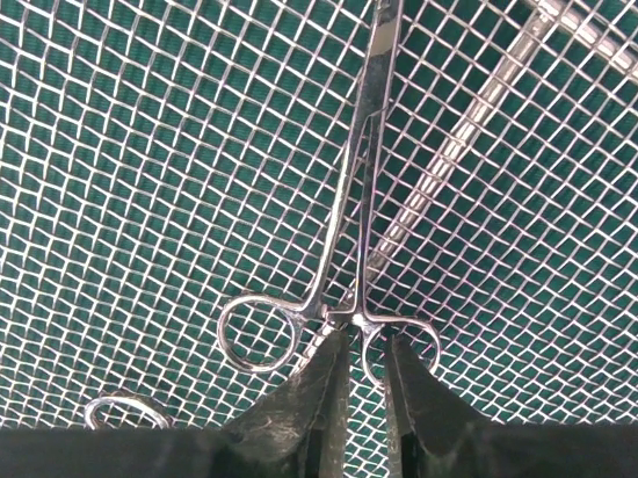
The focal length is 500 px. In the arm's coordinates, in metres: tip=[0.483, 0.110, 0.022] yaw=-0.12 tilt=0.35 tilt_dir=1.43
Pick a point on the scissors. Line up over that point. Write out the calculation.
Scissors: at (303, 310)
Spot straight below the gripper: (364, 344)
Error right in the picture ≈ -0.017 m
Error up in the picture ≈ 0.012 m
Picture right, in the arm's axes = (cos(yaw), sin(yaw)) = (cos(-0.12), sin(-0.12)) = (0.993, -0.120)
Picture up, in the arm's axes = (-sin(yaw), cos(yaw)) = (0.120, 0.993)
Move = error right × picture right + error up × picture up = -0.017 × (0.993, -0.120) + 0.012 × (0.120, 0.993) = (-0.015, 0.014) m
Target = tip + move = (0.483, 0.110) + (-0.015, 0.014) = (0.468, 0.124) m
Length of the move = √((-0.015)² + 0.014²) = 0.021 m
Lined up to begin with (within 0.02 m)? 0.021 ≥ 0.02, so no
